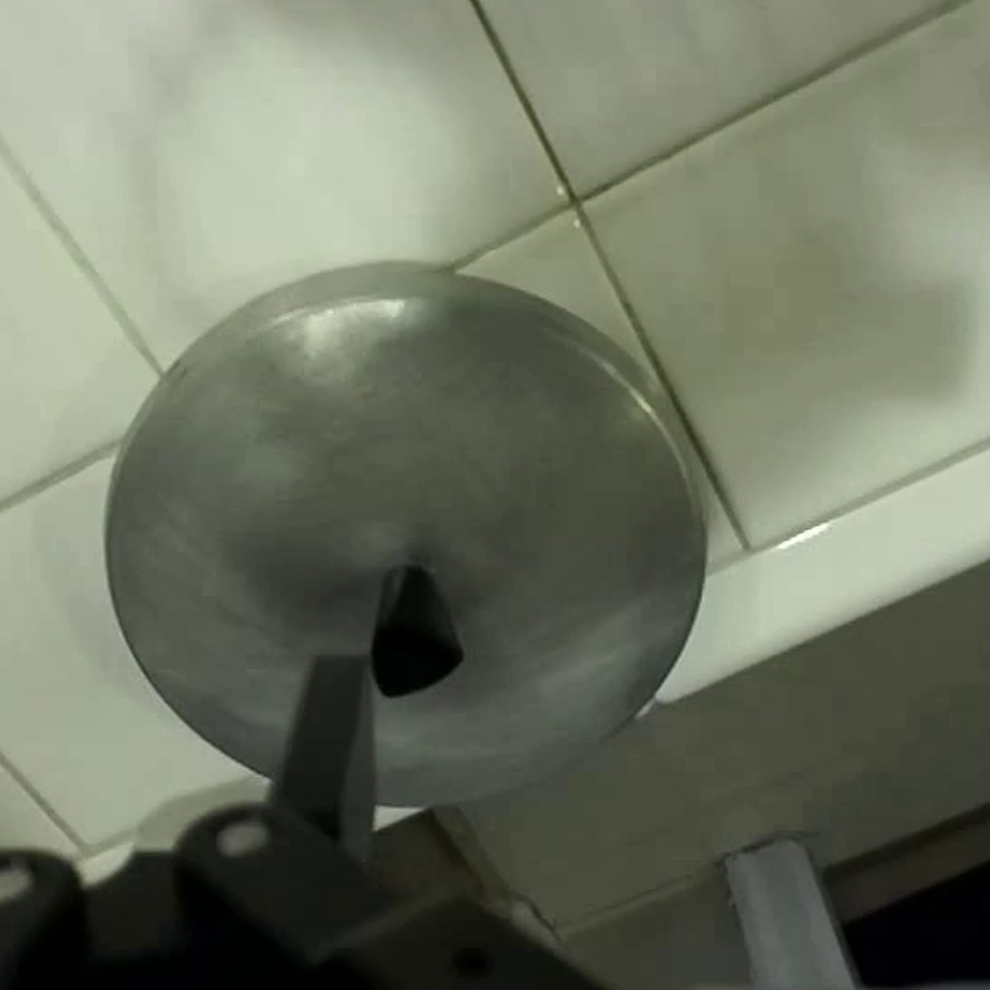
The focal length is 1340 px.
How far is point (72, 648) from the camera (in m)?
0.381
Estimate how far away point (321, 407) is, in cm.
31.6
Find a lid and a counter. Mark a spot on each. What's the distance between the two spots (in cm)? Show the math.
Lid: pixel (334, 466), depth ≈ 32.3 cm
Counter: pixel (921, 231), depth ≈ 32.5 cm
Offset across the image ≈ 15.3 cm
Depth offset = 32.5 − 32.3 = 0.2 cm
Straight-line distance = √(offset across the image² + depth offset²) = √(15.3² + 0.2²) = 15.3 cm
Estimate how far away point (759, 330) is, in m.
0.337
